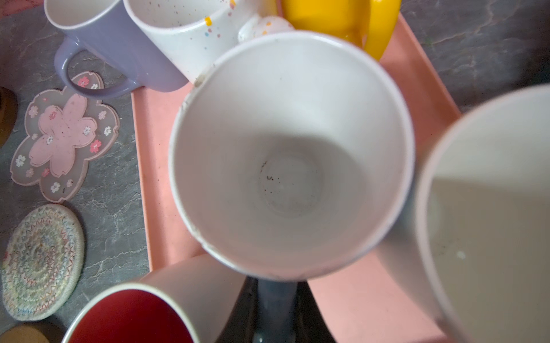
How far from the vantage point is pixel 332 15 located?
13.5 cm

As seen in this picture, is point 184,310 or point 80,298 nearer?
point 184,310

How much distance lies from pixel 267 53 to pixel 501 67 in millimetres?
205

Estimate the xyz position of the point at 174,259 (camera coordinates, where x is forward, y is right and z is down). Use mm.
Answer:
(174, -88, 79)

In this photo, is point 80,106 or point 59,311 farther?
point 80,106

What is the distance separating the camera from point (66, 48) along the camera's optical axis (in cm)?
14.9

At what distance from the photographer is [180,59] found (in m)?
0.122

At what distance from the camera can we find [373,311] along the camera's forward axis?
13.7cm

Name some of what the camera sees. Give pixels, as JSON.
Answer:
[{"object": "cream cup", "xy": [491, 207]}]

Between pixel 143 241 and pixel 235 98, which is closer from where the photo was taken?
pixel 235 98

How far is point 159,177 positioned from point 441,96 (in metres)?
0.256

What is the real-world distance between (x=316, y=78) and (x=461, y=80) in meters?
0.163

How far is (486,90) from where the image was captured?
154mm

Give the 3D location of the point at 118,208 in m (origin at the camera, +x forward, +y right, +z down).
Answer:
(0.203, -0.161, 0.041)

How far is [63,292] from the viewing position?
18.7 centimetres

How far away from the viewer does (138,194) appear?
20.1 cm

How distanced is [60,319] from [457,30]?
448 mm

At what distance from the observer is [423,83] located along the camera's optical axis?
0.518ft
